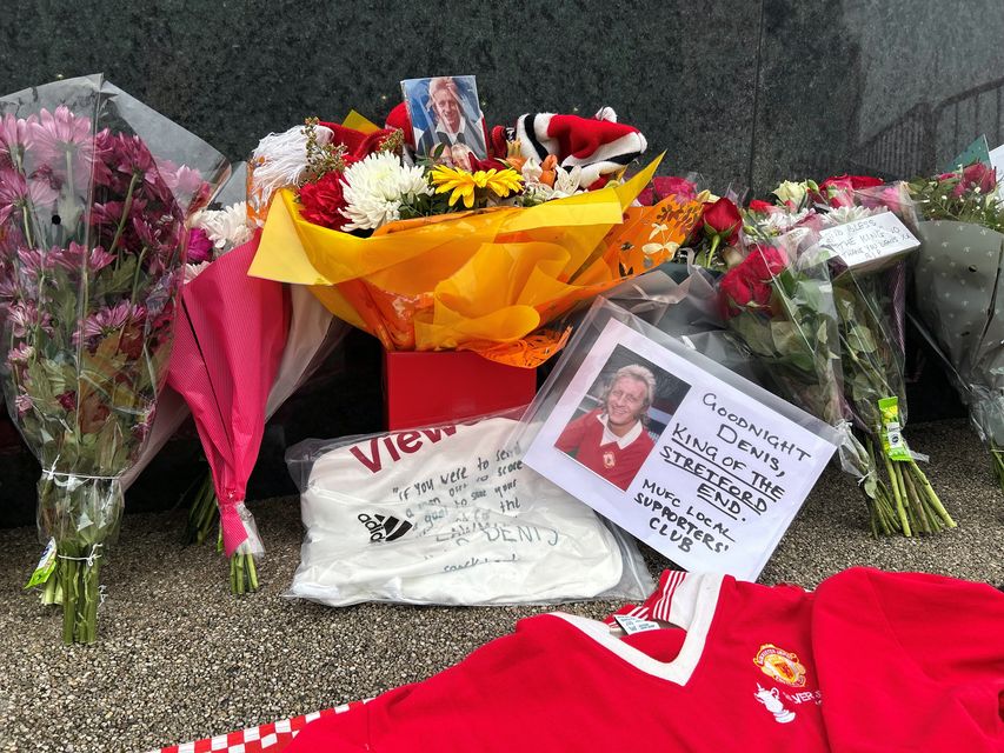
Operator: From where this photo was taken, how far away is the red rose bouquet at [865, 341] in m? Answer in a sentence.
Robot: From the viewpoint of this photo, the red rose bouquet at [865, 341] is 1.32 m away.
Operator: What is the Euclidean distance between the red gift box at [450, 387] and the red rose bouquet at [865, 341] in m? Answer in a sentence.
Robot: The distance separating the red gift box at [450, 387] and the red rose bouquet at [865, 341] is roughly 0.50 m.
Operator: Where along the depth axis is the red gift box at [450, 387], counting from the camera in m? Answer in a sentence.
Robot: The distance between the camera and the red gift box at [450, 387] comes out to 1.26 m.
Operator: Length of the red gift box at [450, 387] (longest side) in m? Answer in a sentence.
Robot: The estimated length of the red gift box at [450, 387] is 0.17 m.
